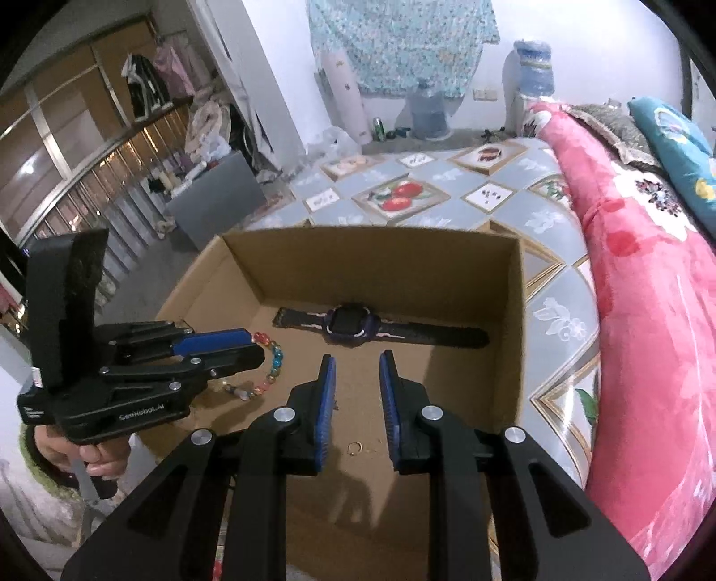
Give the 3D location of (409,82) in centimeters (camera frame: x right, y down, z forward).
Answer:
(38.8, -153.1, 151.2)

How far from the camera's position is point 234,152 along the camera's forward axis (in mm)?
1407

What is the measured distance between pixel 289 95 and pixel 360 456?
6.458ft

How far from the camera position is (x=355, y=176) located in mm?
519

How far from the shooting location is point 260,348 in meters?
0.179

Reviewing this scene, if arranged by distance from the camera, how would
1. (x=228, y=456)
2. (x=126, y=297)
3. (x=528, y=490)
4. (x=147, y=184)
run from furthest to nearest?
(x=147, y=184)
(x=126, y=297)
(x=228, y=456)
(x=528, y=490)

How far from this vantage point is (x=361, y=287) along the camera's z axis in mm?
267

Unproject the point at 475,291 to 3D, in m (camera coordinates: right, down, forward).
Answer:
(0.098, -0.004, 0.210)

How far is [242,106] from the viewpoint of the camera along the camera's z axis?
1487mm

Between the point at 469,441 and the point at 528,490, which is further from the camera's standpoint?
the point at 469,441

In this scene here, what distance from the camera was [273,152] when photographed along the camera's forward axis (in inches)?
70.75

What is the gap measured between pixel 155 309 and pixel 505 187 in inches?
68.80

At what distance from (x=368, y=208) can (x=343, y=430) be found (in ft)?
1.101

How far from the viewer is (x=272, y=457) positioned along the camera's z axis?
61mm

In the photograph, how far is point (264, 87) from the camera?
1.345 m

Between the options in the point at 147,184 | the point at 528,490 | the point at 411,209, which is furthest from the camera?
the point at 147,184

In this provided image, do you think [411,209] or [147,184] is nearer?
[411,209]

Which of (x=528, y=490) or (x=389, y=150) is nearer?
(x=528, y=490)

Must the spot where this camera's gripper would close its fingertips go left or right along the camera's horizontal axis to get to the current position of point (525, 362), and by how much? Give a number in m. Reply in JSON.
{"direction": "right", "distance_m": 0.077}

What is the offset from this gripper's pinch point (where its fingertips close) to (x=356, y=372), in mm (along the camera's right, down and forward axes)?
(1, 37, 128)

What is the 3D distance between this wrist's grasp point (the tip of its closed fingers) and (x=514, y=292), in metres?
0.112

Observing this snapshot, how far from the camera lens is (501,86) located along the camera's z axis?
129.2cm

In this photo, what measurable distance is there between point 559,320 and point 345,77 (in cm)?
204.9

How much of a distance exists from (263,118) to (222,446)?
2062mm

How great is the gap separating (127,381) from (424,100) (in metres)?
2.102

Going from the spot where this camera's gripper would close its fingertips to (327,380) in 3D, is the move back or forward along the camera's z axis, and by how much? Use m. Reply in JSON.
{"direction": "back", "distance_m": 0.028}

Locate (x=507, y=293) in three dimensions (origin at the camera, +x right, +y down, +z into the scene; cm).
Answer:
(12.0, -0.2, 19.4)
